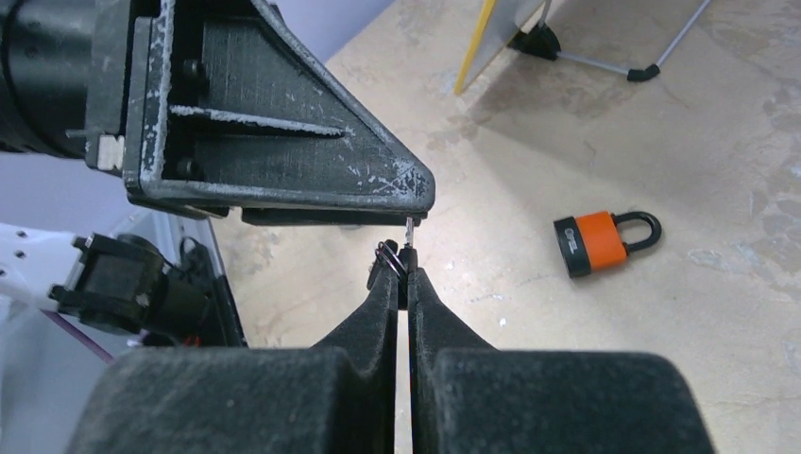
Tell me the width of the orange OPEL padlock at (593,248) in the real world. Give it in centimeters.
4.1 cm
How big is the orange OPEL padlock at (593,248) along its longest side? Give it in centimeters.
7.3 cm
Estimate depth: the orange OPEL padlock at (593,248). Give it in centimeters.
30.1 cm
